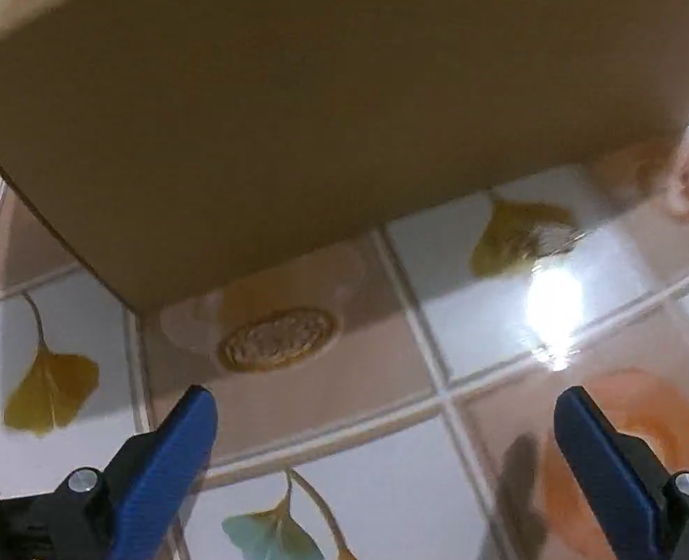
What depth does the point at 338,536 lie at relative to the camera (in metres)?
0.109

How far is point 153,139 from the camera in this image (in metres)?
0.089

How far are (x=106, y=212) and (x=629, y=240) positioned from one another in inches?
7.27

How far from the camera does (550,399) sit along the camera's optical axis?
12.2 cm

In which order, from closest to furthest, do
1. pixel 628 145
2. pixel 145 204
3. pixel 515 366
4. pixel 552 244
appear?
pixel 145 204, pixel 515 366, pixel 552 244, pixel 628 145

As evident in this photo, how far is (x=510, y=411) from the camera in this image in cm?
12.2

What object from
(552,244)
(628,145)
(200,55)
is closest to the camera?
(200,55)

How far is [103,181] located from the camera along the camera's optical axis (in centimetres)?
9.3

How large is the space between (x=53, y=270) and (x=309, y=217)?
0.407ft

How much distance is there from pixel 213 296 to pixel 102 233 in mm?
51

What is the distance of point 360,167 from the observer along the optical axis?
12.5 centimetres

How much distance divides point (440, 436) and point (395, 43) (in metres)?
0.108

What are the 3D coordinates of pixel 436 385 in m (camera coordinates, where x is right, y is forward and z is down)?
(0.028, 0.128, 0.033)

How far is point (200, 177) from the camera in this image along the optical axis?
0.105 meters

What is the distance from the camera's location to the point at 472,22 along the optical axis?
8.8cm

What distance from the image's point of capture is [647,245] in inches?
5.69

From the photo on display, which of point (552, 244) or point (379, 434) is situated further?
point (552, 244)

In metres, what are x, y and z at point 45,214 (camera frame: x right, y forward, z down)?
(-0.079, 0.093, -0.017)

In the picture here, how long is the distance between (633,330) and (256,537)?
0.472ft

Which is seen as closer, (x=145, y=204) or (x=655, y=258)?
(x=145, y=204)

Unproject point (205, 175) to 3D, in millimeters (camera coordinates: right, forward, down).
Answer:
(-36, 105, -27)

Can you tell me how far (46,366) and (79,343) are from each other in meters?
0.019

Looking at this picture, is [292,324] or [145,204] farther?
[292,324]
